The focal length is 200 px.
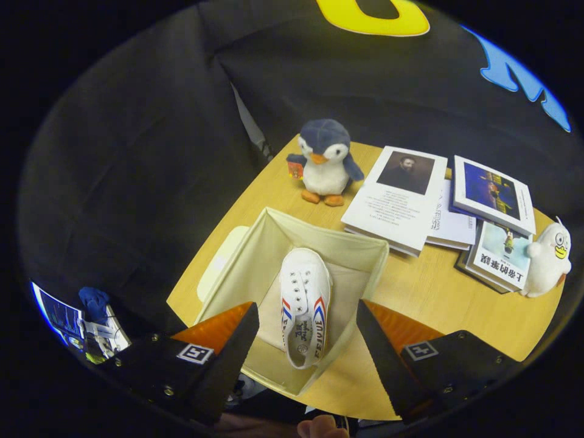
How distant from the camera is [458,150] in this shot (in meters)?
0.409

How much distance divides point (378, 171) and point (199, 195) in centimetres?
75.6

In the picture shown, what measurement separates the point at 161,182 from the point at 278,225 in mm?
639

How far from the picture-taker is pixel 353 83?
17.57 inches

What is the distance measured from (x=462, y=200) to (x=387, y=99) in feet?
1.316

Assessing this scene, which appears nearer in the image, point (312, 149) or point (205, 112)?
point (312, 149)

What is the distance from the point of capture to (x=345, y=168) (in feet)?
1.296

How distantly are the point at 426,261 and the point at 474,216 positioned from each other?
0.151 m

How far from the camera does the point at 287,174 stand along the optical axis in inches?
23.36

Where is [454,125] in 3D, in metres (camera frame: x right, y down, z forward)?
(0.443, -0.314, 0.355)

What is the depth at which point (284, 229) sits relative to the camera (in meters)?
0.339

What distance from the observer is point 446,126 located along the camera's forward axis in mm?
379

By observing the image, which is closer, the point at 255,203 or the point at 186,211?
the point at 255,203

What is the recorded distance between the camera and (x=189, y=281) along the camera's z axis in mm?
467

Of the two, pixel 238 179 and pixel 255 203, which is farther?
pixel 238 179

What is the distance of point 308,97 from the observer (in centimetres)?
58.8

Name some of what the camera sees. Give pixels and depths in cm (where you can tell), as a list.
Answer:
- lid (219, 261)
- cream fabric storage box (253, 261): 31.8 cm
- wooden table (429, 291): 29.7 cm
- plush penguin (325, 161): 36.0 cm
- white plush duck (547, 258)

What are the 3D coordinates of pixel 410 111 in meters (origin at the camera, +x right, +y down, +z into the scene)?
(0.332, -0.369, 0.423)
